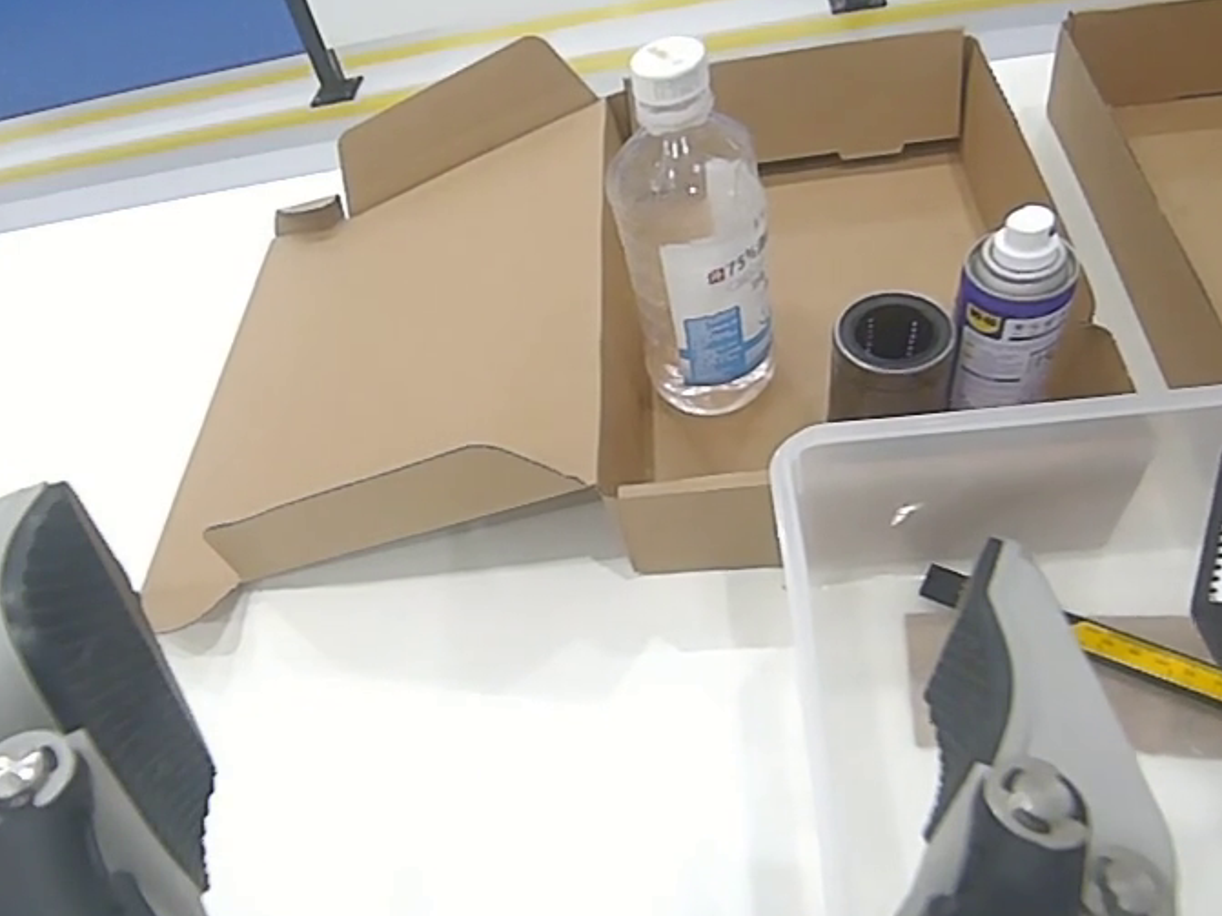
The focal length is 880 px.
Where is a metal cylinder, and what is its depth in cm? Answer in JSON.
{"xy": [889, 348], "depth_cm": 39.6}
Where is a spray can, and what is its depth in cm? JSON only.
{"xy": [1018, 281], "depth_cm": 34.3}
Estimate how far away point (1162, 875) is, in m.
0.08
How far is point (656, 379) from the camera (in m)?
0.45
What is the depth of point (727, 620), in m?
0.39
